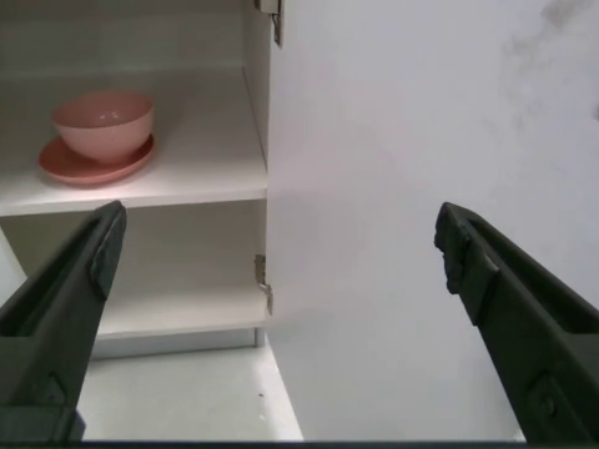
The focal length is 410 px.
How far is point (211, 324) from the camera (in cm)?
69.5
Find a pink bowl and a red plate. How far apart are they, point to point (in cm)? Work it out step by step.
Pink bowl: pixel (100, 139), depth: about 51.4 cm
Red plate: pixel (73, 168), depth: about 54.3 cm
Offset across the image: about 5.9 cm
Depth offset = 54.3 - 51.4 = 2.9 cm
Straight-line distance = sqrt(offset across the image^2 + depth offset^2) = sqrt(5.9^2 + 2.9^2) = 6.6 cm
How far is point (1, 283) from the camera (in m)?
0.56
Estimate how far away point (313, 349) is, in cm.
45.4
